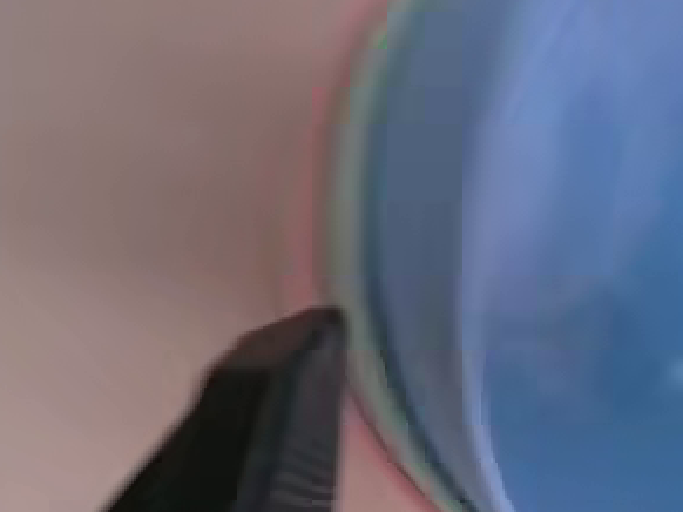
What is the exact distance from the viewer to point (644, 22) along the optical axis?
0.542 ft

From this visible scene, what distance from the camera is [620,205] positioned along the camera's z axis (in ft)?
0.597

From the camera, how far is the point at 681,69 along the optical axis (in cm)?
17.2

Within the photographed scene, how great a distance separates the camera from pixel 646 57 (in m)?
0.170

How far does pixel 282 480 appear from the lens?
0.232ft

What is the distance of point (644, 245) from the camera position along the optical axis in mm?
182

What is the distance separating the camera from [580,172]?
17.7 centimetres
